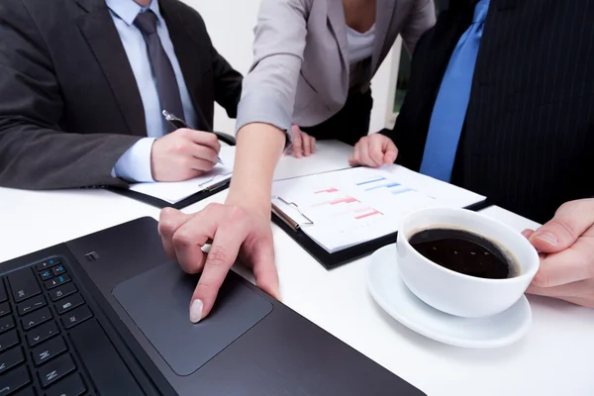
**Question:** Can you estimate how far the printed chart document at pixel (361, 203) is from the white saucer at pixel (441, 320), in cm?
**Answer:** approx. 20.3 centimeters

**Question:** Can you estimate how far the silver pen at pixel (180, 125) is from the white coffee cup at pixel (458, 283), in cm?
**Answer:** approx. 53.2 centimeters

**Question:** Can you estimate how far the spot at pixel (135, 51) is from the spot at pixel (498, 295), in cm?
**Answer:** approx. 78.9 centimeters

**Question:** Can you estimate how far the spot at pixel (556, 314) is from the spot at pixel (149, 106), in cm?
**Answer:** approx. 78.7 centimeters

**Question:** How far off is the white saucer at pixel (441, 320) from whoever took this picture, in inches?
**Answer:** approx. 12.3 inches

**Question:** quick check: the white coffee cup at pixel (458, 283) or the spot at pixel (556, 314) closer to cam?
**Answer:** the white coffee cup at pixel (458, 283)

